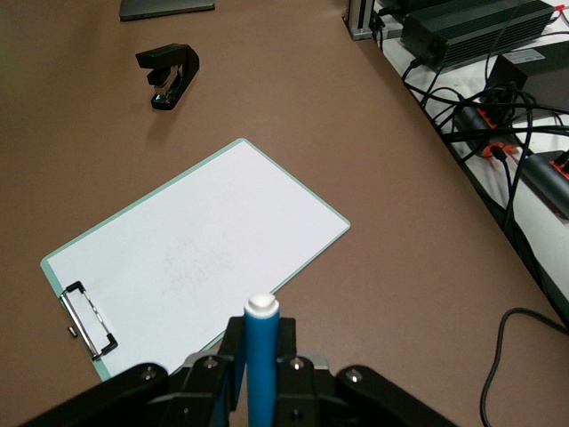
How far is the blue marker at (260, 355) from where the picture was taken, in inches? 6.0 in
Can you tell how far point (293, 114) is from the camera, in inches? 21.8 in
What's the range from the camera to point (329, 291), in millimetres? 376 mm
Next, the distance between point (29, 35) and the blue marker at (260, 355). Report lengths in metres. 0.913 m
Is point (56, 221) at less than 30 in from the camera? yep
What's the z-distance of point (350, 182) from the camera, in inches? 18.3 in
